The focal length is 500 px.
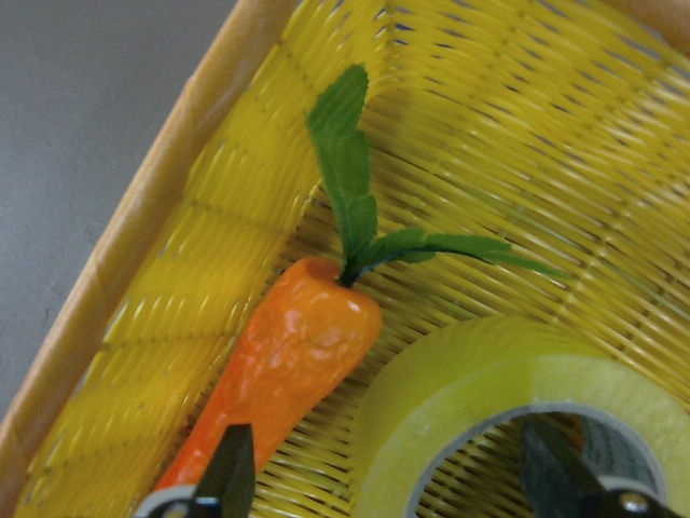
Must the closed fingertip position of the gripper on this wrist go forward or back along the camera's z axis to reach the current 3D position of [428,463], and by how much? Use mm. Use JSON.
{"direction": "back", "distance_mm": 19}

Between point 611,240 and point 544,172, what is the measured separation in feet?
0.116

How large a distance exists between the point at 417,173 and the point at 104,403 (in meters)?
0.125

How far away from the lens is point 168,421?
0.178 meters

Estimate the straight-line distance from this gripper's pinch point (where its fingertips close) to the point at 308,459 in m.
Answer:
0.047

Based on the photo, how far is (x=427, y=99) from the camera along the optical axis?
0.178 m

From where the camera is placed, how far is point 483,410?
0.141m

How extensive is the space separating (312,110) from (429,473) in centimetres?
11.1

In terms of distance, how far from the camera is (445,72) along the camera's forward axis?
16.8 centimetres

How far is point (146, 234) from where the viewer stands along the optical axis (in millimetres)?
121

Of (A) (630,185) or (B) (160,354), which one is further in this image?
(A) (630,185)

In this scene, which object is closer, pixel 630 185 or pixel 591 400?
pixel 591 400

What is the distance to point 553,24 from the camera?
13.3 centimetres

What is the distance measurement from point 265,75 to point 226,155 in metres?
0.023

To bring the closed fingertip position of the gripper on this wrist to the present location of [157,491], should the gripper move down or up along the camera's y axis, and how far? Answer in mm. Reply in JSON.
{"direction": "down", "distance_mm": 20}

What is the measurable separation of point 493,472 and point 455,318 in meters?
0.064

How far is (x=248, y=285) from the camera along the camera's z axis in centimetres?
17.5

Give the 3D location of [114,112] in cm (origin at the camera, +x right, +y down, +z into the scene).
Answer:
(-9.0, -5.4, 18.9)

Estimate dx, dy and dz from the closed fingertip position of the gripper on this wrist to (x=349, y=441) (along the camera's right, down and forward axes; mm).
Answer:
(-11, 10, 29)

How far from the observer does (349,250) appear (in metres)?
0.162

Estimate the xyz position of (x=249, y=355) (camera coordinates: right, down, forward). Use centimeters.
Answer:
(-3.2, 3.1, 15.7)

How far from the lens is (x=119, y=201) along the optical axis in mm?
191

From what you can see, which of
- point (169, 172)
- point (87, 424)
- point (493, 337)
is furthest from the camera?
point (493, 337)

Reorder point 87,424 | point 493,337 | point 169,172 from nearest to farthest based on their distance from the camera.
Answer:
point 169,172
point 87,424
point 493,337

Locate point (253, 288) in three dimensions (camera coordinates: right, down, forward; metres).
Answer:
(-0.035, 0.012, 0.179)

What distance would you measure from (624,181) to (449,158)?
0.062 metres
